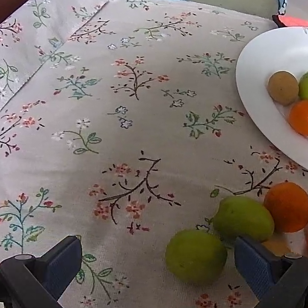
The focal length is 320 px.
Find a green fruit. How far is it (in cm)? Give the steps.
Position in the image: (196, 256)
Edge pixels: (166, 246), (223, 267)
Span in the image = sqrt((223 - 166)**2 + (267 - 246)**2) = 61 px
Real span ~ 3.3 cm
Distance from the camera = focal length * real span / span in the image = 320 * 3.3 / 61 = 17.3 cm
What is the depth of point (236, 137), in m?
0.241
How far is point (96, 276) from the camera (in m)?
0.174
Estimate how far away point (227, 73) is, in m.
0.295
